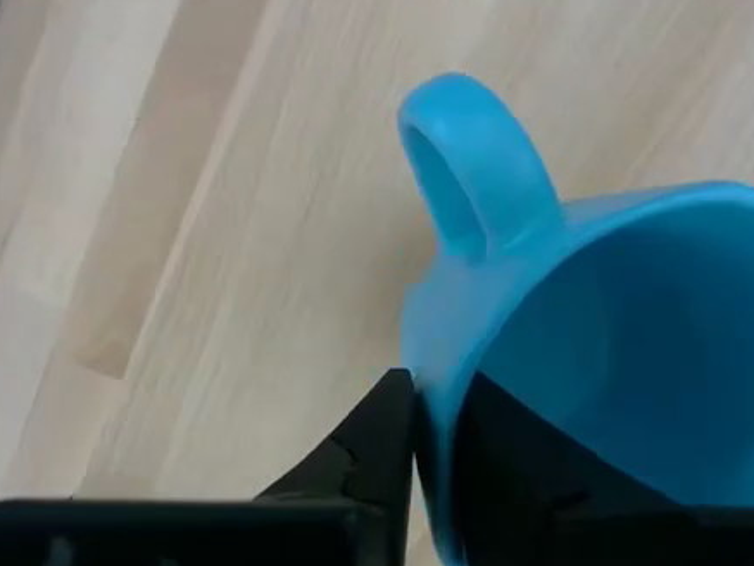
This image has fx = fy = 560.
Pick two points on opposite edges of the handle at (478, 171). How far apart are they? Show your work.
Real size ≈ 3.3 cm
Endpoints: (439, 76), (508, 245)
Size in pixels = √((508 − 439)² + (245 − 76)²) = 183 px
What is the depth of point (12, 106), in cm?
32.4
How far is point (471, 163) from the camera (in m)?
0.091
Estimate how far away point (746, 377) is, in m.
0.116
